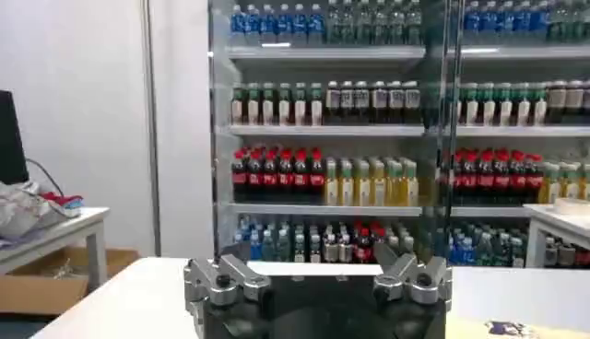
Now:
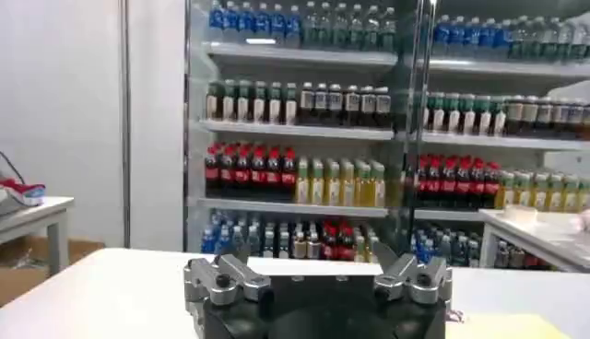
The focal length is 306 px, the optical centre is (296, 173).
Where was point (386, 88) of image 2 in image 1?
[415, 83]
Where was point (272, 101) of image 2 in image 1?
[297, 102]
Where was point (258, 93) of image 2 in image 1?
[283, 95]
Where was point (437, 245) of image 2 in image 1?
[476, 243]
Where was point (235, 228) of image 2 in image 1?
[265, 233]
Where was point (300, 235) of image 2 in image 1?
[331, 237]
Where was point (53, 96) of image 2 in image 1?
[83, 110]
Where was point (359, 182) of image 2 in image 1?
[390, 181]
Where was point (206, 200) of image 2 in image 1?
[235, 205]
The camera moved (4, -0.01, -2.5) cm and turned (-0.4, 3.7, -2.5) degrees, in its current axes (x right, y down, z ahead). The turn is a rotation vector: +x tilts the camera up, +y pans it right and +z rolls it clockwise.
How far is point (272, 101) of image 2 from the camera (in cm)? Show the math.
Match in image 1: (297, 102)
Lens distortion: small
Without the rotation = (297, 102) rotated by (0.4, -3.7, 2.5) degrees = (280, 99)
Disparity in x = 280 - 272 = 8 px, too small to triangulate
Depth by eye ≈ 140.0 cm
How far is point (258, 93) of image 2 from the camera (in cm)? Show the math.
Match in image 1: (283, 95)
Lens distortion: small
Without the rotation = (283, 95) rotated by (0.4, -3.7, 2.5) degrees = (267, 91)
Disparity in x = 267 - 258 = 9 px, too small to triangulate
Depth by eye ≈ 141.3 cm
